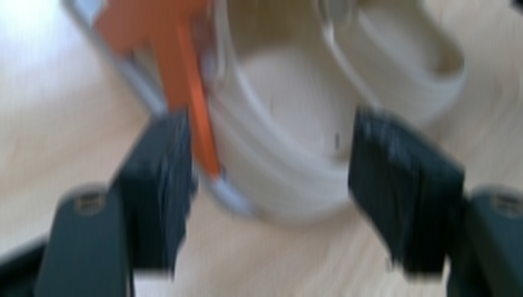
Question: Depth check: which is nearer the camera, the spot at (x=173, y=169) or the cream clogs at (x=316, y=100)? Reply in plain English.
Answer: The spot at (x=173, y=169) sits closer.

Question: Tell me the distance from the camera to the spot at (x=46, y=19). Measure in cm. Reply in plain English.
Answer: Roughly 25.1cm.

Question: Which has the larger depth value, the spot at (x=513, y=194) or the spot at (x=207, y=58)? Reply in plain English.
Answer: Farther: the spot at (x=207, y=58)

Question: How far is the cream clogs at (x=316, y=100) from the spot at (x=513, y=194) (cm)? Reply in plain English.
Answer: My estimate is 15.4cm.

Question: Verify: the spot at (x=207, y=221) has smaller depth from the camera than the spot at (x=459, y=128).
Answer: Yes

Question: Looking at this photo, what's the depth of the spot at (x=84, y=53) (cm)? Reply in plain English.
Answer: Roughly 24.5cm from the viewpoint.

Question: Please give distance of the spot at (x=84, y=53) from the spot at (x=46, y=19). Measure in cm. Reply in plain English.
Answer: 4.3cm or so.

